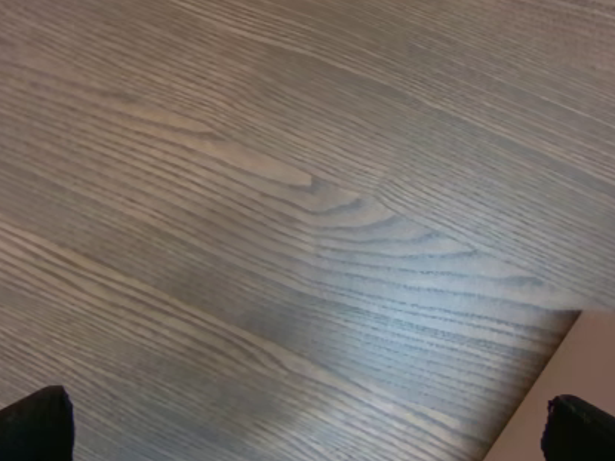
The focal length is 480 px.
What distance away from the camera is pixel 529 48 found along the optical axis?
1.249ft

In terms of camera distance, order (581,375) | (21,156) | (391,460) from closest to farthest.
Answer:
(581,375) → (391,460) → (21,156)

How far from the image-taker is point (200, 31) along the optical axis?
37.5 cm

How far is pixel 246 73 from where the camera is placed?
0.371m

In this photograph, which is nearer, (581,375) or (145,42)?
(581,375)

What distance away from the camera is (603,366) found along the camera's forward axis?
11.49 inches

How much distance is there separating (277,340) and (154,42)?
0.244 m

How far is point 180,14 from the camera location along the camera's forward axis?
1.237ft

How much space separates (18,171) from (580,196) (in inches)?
16.57

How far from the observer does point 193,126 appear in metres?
0.363

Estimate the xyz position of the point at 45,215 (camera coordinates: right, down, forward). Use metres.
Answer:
(-0.190, -0.011, 0.350)

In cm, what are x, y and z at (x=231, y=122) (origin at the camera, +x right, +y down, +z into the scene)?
(-5.7, -8.1, 36.5)

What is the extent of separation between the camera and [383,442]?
1.092ft

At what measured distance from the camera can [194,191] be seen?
1.168 feet

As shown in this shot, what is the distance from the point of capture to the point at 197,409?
1.092 ft

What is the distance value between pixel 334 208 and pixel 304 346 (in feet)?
0.335

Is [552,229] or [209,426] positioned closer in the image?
[209,426]

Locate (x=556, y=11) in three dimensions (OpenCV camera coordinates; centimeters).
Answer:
(20.1, -17.7, 38.6)

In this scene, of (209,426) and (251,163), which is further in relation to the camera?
(251,163)

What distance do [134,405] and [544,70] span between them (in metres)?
0.398

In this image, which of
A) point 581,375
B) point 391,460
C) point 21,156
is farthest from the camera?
point 21,156

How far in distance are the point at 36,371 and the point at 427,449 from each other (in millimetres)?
279

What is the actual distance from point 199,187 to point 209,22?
0.429 ft
